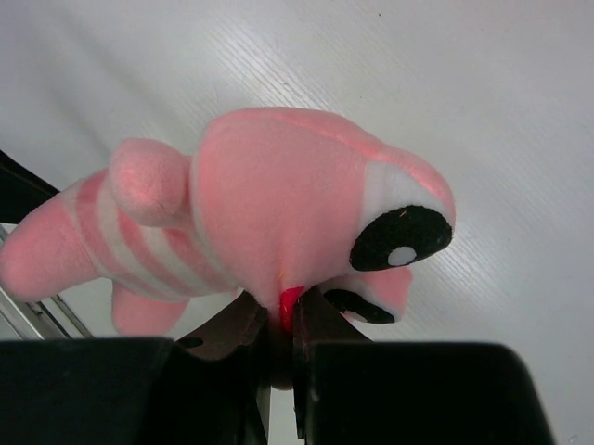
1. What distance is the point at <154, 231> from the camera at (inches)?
5 in.
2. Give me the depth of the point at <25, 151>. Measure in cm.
32 cm.
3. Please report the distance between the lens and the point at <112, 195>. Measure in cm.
12 cm.
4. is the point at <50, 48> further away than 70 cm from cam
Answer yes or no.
No.
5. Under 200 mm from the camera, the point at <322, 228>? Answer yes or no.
Yes.
